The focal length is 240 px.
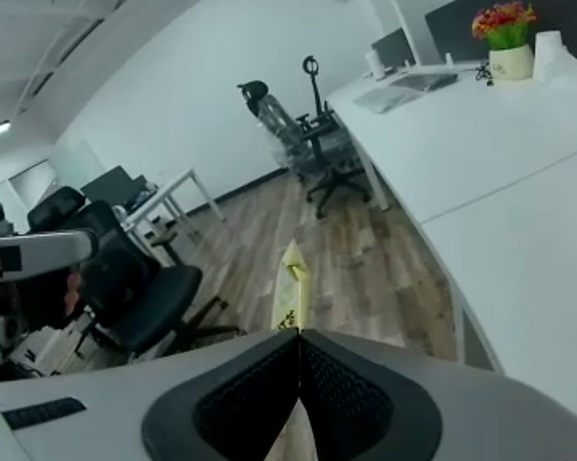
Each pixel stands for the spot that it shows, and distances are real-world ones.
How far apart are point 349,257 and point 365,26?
263.1cm

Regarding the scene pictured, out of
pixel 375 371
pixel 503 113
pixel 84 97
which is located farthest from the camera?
pixel 84 97

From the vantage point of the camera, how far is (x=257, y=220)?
96.97 inches

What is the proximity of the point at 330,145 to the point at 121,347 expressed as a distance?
69.25 inches

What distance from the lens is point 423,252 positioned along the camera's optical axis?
112.1 cm

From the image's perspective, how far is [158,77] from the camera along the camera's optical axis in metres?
2.666

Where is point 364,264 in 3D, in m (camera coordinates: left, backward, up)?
(-0.407, -1.278, -0.186)

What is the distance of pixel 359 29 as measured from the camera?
86.25 inches

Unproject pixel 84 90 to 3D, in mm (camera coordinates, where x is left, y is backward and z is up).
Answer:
(3168, -2773, 2076)

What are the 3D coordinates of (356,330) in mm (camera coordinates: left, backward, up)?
(-288, -1000, -435)

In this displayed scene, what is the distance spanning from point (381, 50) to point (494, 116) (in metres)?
1.709

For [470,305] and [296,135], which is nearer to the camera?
[470,305]

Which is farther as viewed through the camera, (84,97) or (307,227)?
(84,97)

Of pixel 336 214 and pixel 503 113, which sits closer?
pixel 503 113

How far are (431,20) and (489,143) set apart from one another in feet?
3.189

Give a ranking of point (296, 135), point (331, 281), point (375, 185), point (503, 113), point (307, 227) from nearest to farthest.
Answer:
point (503, 113) → point (331, 281) → point (375, 185) → point (296, 135) → point (307, 227)

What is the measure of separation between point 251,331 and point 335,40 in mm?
2998

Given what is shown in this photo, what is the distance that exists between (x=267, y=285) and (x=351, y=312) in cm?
63.7

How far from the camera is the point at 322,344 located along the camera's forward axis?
9.7 cm

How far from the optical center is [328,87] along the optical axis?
2.596 m

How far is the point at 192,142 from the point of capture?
3.124 m

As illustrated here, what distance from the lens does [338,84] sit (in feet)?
8.404

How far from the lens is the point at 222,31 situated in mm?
2333
